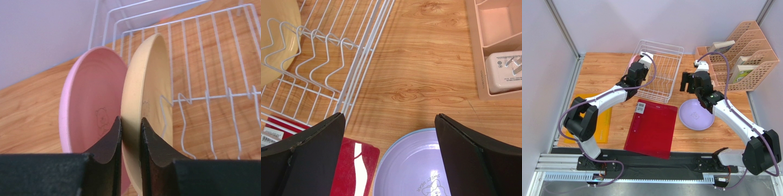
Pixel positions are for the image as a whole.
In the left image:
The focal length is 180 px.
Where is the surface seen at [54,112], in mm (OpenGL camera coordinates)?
(-184, -35, -429)

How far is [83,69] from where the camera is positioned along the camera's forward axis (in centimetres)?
19.0

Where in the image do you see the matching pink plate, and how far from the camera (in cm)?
[91, 98], 20.2 cm

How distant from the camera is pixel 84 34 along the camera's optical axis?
1.397ft

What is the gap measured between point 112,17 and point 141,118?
33.6 cm

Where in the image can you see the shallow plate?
(148, 81)

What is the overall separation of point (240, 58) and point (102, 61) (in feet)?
0.86

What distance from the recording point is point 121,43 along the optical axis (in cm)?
44.1

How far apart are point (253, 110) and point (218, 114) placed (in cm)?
5.5

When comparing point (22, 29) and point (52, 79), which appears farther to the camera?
point (52, 79)

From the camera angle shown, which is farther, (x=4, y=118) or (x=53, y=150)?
(x=4, y=118)

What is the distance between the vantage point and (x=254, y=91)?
29.9cm

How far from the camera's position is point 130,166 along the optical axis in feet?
0.44

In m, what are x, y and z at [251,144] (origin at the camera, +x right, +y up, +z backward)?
(0.191, -0.073, -0.271)

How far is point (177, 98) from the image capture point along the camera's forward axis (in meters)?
0.34

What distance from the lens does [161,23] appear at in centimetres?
42.9

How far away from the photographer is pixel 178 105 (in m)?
0.33

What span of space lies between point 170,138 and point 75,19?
0.32 metres

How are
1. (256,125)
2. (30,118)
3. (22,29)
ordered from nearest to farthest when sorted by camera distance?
(256,125) → (22,29) → (30,118)
